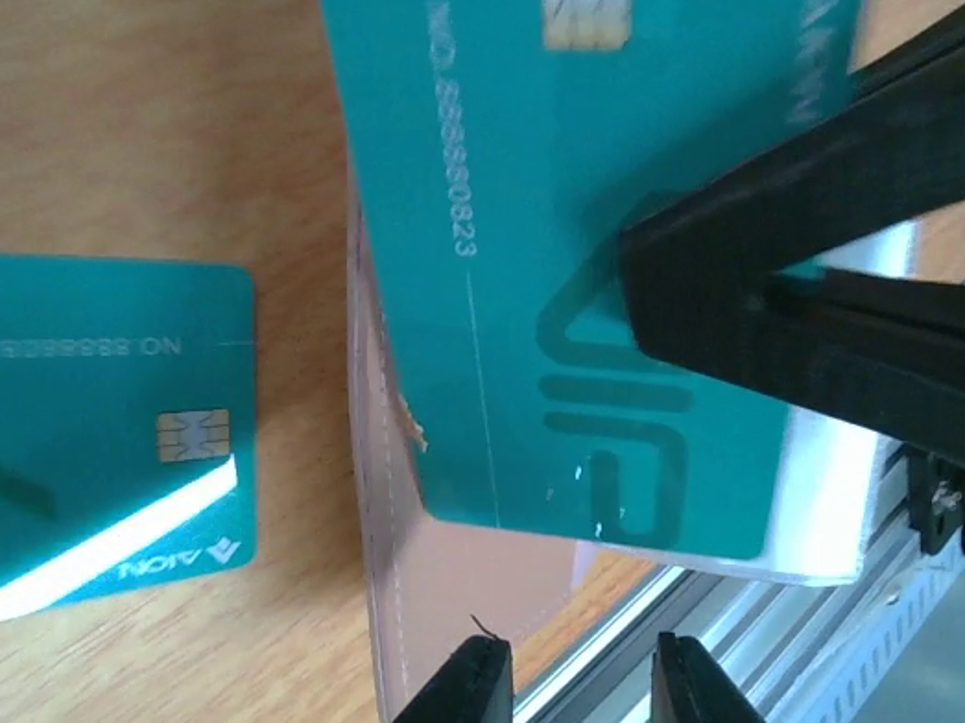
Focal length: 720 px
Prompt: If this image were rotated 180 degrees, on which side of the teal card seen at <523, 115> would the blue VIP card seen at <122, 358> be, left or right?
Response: right

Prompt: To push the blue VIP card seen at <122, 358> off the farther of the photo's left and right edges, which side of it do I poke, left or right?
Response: left

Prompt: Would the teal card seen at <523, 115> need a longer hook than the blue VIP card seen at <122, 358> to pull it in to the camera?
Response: no

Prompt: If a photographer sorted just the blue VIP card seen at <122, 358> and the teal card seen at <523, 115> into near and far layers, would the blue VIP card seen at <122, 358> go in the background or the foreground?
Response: the background

